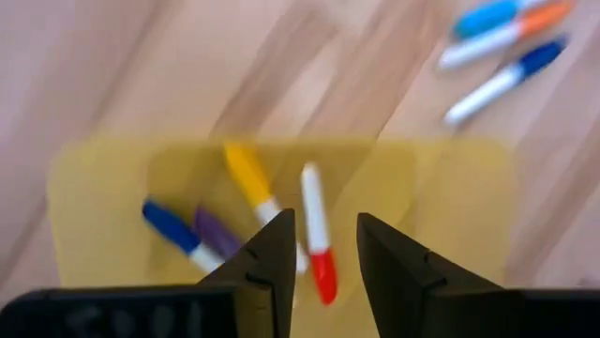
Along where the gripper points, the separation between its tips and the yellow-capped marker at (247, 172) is 62 millimeters.
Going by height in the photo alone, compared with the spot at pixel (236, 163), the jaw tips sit lower.
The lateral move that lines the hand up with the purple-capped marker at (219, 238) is 59 millimeters to the left.
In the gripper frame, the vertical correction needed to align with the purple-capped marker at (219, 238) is 43 millimeters down.
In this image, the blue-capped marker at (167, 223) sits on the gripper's left.
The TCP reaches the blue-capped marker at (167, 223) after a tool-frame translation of 85 millimeters to the left, 29 millimeters down and 50 millimeters forward.
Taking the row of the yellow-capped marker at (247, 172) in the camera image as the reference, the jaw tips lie below it.
